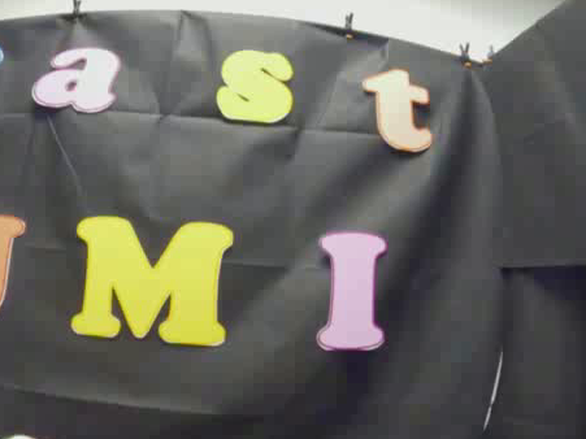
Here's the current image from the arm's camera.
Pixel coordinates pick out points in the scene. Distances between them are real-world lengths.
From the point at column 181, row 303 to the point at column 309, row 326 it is 300 millimetres.
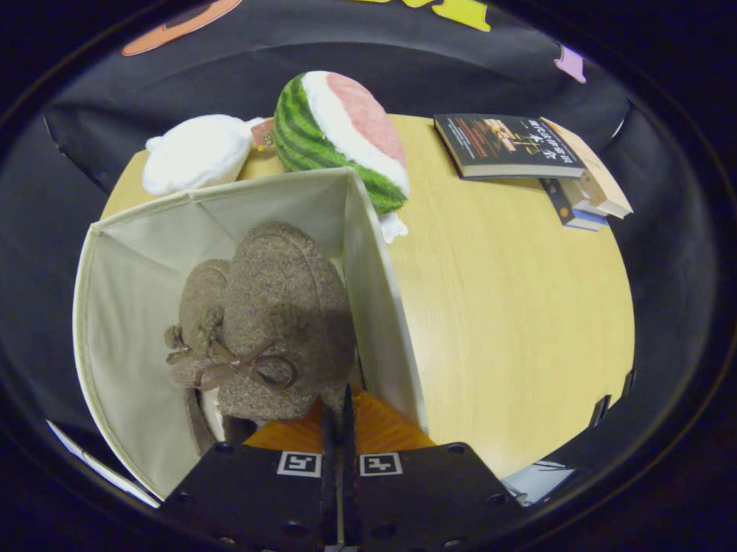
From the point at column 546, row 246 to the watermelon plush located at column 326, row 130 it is 392 millimetres.
